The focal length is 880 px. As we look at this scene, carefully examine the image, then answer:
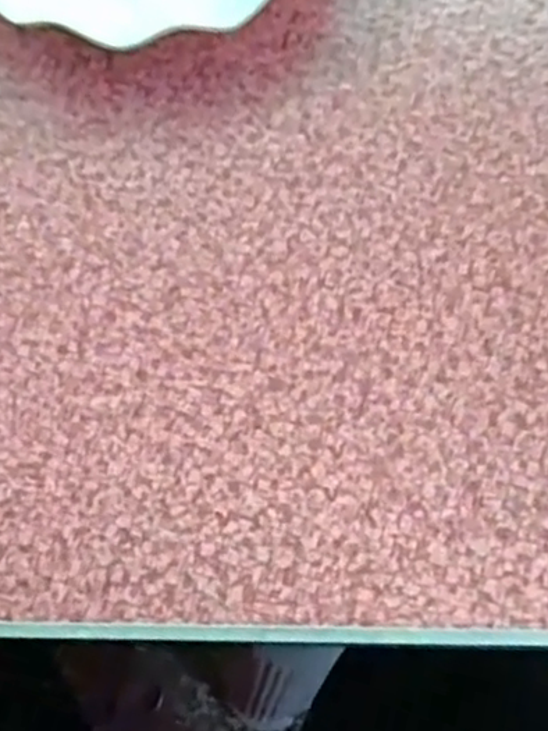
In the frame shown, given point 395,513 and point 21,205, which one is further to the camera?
point 21,205

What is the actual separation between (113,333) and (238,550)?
9.5 centimetres

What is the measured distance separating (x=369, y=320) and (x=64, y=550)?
0.460 feet

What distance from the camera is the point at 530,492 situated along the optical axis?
0.313 metres

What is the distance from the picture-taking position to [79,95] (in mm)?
369

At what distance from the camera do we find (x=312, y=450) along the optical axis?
316 mm

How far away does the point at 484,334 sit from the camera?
0.336m

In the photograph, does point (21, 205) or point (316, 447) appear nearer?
point (316, 447)

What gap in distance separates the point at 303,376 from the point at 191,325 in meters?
0.047

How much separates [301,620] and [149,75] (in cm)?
23.2

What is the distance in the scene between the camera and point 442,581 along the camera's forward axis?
30.0cm

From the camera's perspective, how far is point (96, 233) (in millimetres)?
346

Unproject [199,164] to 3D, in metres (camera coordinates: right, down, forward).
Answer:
(-0.031, -0.082, 0.359)

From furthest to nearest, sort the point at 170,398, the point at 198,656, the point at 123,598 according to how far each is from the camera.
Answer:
the point at 198,656 → the point at 170,398 → the point at 123,598

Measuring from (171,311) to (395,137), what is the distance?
12.0 centimetres

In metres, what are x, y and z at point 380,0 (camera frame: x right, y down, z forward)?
(0.046, -0.160, 0.393)

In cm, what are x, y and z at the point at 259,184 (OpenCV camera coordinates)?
(-0.6, -7.3, 35.7)

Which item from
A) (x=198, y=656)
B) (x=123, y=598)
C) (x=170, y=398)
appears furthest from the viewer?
(x=198, y=656)

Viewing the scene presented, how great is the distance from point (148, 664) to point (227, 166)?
73.4 centimetres

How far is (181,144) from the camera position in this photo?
0.363m

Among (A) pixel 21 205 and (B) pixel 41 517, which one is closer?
(B) pixel 41 517

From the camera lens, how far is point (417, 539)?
1.000 ft

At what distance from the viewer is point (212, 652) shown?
98.9cm
